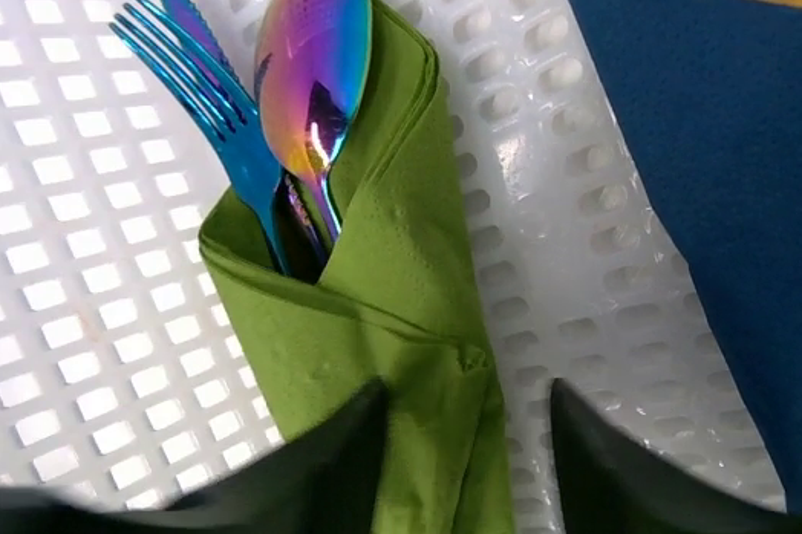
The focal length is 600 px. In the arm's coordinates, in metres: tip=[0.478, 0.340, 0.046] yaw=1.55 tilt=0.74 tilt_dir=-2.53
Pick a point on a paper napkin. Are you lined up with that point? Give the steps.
Paper napkin: pixel (420, 332)
Spot straight below the gripper: (465, 386)
Gap right in the picture ≈ -0.007 m
Gap up in the picture ≈ 0.016 m
Picture right, in the arm's axes = (cos(yaw), sin(yaw)) = (cos(1.55), sin(1.55)) = (0.021, 1.000)
Picture up, in the arm's axes = (-sin(yaw), cos(yaw)) = (-1.000, 0.021)
Move = gap right × picture right + gap up × picture up = -0.007 × (0.021, 1.000) + 0.016 × (-1.000, 0.021) = (-0.016, -0.007) m
Goal = tip + move = (0.478, 0.340) + (-0.016, -0.007) = (0.462, 0.333) m
Length of the move = √((-0.016)² + (-0.007)²) = 0.017 m
Lined up (within 0.02 m)? 0.017 < 0.02, so yes
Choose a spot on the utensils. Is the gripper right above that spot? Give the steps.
Utensils: pixel (312, 71)
Spot straight below the gripper: (465, 386)
Gap right in the picture ≈ -0.040 m
Gap up in the picture ≈ 0.074 m
Picture right, in the arm's axes = (cos(yaw), sin(yaw)) = (cos(1.55), sin(1.55)) = (0.021, 1.000)
Picture up, in the arm's axes = (-sin(yaw), cos(yaw)) = (-1.000, 0.021)
Move = gap right × picture right + gap up × picture up = -0.040 × (0.021, 1.000) + 0.074 × (-1.000, 0.021) = (-0.075, -0.038) m
Goal = tip + move = (0.478, 0.340) + (-0.075, -0.038) = (0.403, 0.302) m
Length of the move = √((-0.075)² + (-0.038)²) = 0.084 m
Lined up (within 0.02 m)? 0.084 ≥ 0.02, so no
